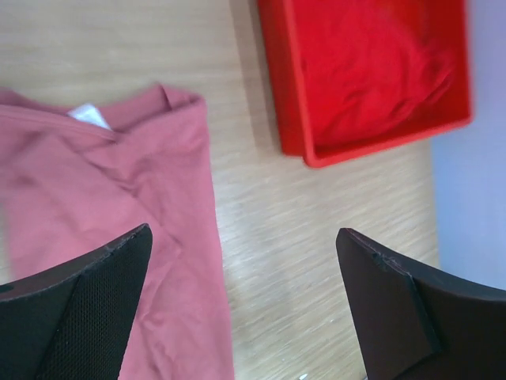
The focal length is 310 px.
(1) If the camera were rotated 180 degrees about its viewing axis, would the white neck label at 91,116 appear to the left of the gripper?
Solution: no
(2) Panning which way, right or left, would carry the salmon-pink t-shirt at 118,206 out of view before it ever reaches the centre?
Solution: right
